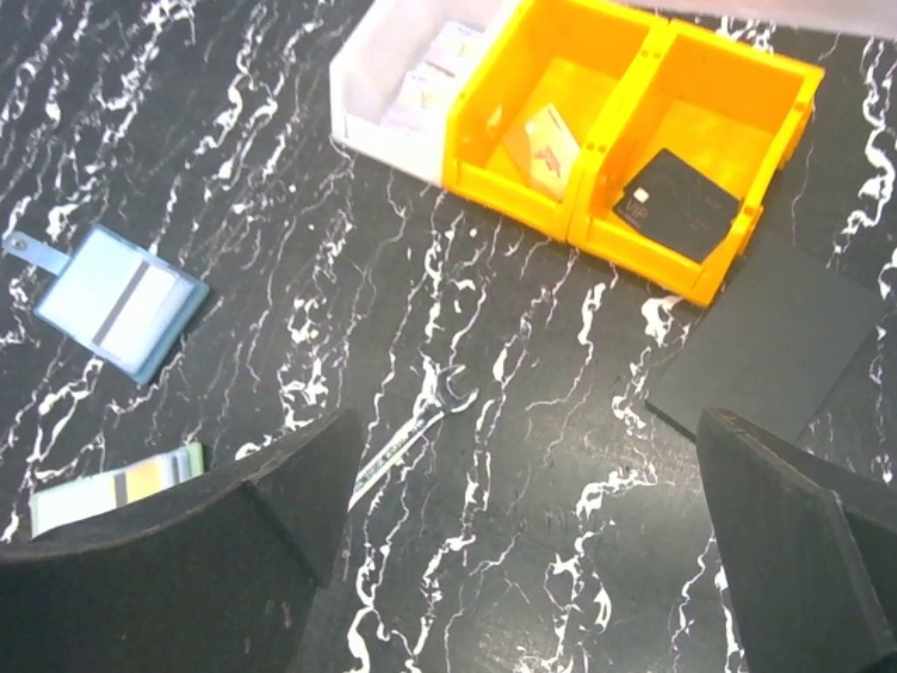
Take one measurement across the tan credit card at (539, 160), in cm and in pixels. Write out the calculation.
Actual span ~ 5.4 cm
Opposite edges: (521, 173), (574, 138)
Span in the image = sqrt((574 - 521)**2 + (173 - 138)**2) = 64 px
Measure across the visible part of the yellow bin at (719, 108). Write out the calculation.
Actual span ~ 18.3 cm
Opposite edges: (629, 269), (741, 44)
Span in the image = sqrt((741 - 629)**2 + (269 - 44)**2) = 251 px
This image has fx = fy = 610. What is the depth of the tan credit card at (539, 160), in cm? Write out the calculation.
Depth = focal length * actual span / span in the image = 610 * 5.4 / 64 = 51.5 cm
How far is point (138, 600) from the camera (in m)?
0.071
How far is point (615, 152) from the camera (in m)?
0.452
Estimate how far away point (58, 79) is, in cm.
66.8
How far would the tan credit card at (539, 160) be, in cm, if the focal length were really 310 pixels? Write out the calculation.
Depth = focal length * actual span / span in the image = 310 * 5.4 / 64 = 26.2 cm
